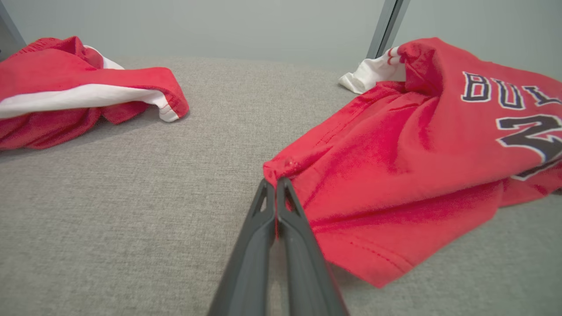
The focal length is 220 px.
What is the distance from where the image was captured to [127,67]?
0.938ft

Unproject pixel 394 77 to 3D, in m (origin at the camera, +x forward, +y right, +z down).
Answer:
(0.242, 0.131, -0.105)

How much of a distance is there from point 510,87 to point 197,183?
292 millimetres

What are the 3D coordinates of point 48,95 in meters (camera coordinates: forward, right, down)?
(0.147, -0.170, -0.053)

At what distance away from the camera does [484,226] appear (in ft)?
0.468

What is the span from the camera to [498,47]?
1.952ft

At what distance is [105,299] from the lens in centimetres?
10.2

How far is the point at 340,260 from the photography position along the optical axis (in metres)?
0.112

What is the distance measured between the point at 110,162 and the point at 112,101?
48 millimetres

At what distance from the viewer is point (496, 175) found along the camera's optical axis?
0.446 feet

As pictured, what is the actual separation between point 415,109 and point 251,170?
15.2cm

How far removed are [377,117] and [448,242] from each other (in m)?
0.104

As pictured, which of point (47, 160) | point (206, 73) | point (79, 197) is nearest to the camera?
point (79, 197)

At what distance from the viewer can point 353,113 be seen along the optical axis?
0.208m

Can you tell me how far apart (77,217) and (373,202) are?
184 mm

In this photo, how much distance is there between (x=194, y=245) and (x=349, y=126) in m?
0.154

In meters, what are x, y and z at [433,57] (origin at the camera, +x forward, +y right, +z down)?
(0.213, 0.157, -0.115)

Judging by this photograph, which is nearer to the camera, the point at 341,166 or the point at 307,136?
the point at 341,166

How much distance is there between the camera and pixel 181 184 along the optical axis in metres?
0.148

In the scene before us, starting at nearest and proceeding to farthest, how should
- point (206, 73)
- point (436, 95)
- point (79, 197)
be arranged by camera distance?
point (79, 197) → point (436, 95) → point (206, 73)

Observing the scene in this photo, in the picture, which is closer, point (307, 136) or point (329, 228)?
point (329, 228)

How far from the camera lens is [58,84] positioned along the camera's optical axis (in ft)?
0.514

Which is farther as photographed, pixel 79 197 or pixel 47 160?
pixel 47 160
